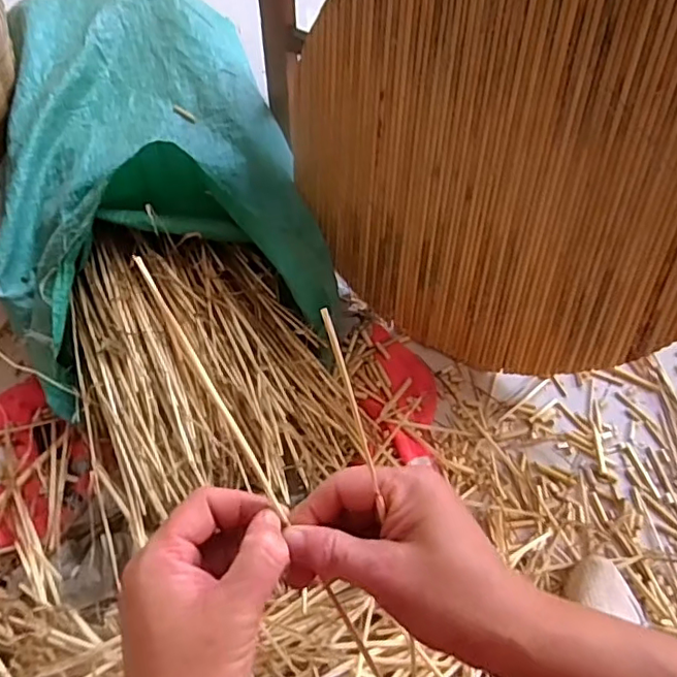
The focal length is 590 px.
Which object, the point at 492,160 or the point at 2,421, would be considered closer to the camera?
the point at 492,160

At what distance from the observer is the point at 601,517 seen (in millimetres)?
777

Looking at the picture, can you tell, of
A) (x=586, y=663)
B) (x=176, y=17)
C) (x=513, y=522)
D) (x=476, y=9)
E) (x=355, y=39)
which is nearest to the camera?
(x=586, y=663)

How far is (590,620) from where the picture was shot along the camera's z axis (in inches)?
10.47

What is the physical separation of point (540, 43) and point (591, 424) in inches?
20.55

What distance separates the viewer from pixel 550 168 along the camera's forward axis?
0.65m

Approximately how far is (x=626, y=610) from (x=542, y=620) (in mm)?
537

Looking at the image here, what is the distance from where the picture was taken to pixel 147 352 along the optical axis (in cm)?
73.4

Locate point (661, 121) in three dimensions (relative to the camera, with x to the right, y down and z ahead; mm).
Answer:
(328, -220, 569)

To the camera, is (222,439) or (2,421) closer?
(222,439)

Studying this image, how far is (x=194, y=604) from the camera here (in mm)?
267

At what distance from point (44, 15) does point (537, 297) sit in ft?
3.08

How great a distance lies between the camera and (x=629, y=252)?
66.6 centimetres

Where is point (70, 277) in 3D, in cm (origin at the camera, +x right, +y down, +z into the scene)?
(-33.7, -7.9, 74.9)

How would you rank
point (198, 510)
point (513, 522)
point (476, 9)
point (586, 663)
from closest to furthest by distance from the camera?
point (586, 663) → point (198, 510) → point (476, 9) → point (513, 522)

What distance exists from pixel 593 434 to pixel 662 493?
111 mm

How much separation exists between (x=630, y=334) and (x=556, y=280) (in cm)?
11.4

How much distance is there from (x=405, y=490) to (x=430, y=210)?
531 mm

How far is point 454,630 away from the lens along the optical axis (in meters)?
0.27

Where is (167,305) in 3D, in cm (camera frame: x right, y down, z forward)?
(-22.1, -4.4, 76.8)

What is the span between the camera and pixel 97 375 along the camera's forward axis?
72.7 centimetres

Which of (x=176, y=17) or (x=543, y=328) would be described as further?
(x=176, y=17)

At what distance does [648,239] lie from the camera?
0.65 meters
